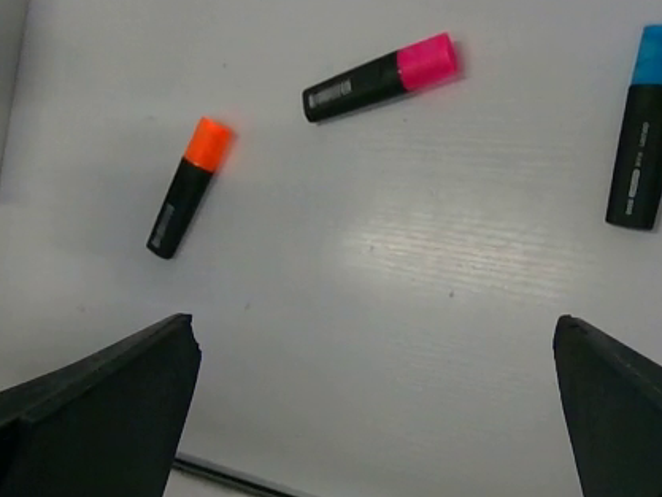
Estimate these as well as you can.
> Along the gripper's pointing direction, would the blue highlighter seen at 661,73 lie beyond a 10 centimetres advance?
yes
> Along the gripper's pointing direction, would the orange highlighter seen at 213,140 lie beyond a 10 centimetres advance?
yes
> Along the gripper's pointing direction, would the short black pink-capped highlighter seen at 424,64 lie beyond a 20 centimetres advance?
yes
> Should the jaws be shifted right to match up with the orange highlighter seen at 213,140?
no
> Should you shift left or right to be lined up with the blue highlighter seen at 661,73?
right
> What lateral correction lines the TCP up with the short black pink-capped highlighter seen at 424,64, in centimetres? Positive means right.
+2.0
